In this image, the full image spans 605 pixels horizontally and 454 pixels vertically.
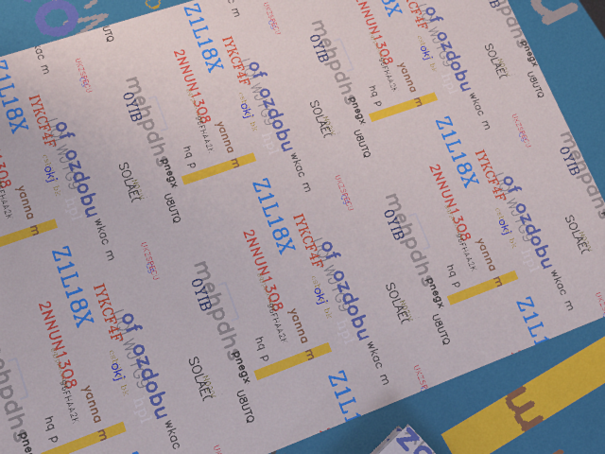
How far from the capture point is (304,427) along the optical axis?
0.361 meters

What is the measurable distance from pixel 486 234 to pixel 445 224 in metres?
0.020

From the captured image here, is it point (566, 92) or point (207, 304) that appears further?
point (566, 92)

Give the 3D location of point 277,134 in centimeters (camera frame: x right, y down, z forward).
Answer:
(-1.2, -4.3, 39.4)

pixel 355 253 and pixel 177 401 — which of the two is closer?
pixel 177 401

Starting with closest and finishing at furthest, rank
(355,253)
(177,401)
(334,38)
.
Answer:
(177,401) → (355,253) → (334,38)

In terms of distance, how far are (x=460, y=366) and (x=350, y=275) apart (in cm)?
6.3

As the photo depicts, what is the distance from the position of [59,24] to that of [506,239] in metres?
0.232

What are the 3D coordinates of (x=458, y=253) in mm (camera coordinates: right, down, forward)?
(72, 12, 389)

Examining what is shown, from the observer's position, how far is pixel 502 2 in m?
0.425

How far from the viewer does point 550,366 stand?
380 millimetres

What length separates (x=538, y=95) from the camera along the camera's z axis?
414 mm

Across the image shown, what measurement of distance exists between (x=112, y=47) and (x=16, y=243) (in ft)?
0.334

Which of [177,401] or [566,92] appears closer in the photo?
[177,401]

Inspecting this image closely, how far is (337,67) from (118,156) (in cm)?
11.2

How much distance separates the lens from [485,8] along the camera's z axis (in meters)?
0.423

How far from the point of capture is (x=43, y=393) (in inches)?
13.91

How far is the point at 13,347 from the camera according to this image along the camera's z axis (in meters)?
0.357

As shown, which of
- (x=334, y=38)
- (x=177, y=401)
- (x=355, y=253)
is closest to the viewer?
(x=177, y=401)

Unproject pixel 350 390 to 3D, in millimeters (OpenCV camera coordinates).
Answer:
(21, 71, 368)

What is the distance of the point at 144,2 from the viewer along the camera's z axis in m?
0.404

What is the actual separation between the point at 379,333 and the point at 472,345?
0.139 ft

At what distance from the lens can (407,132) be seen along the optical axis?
40.1 cm
